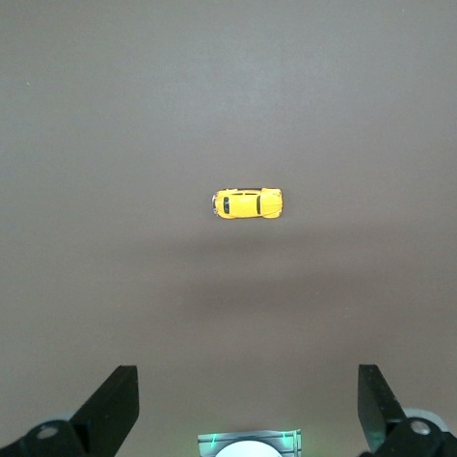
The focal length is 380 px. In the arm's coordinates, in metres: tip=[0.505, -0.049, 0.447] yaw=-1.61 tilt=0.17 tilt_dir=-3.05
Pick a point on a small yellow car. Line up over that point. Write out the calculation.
Small yellow car: pixel (232, 203)
Spot straight below the gripper: (259, 201)
Error right in the image ≈ -0.041 m
Error up in the image ≈ -0.003 m
Image right, in the arm's axes = (cos(yaw), sin(yaw)) = (cos(-1.61), sin(-1.61)) = (-0.039, -0.999)
Image up, in the arm's axes = (-sin(yaw), cos(yaw)) = (0.999, -0.039)
Move = error right × image right + error up × image up = -0.041 × (-0.039, -0.999) + (-0.003) × (0.999, -0.039) = (-0.001, 0.041) m
Goal = tip + move = (0.505, -0.049) + (-0.001, 0.041) = (0.504, -0.008) m
Length of the move = √((-0.001)² + 0.041²) = 0.041 m
Lined up before the move (within 0.02 m)? 0.041 ≥ 0.02, so no
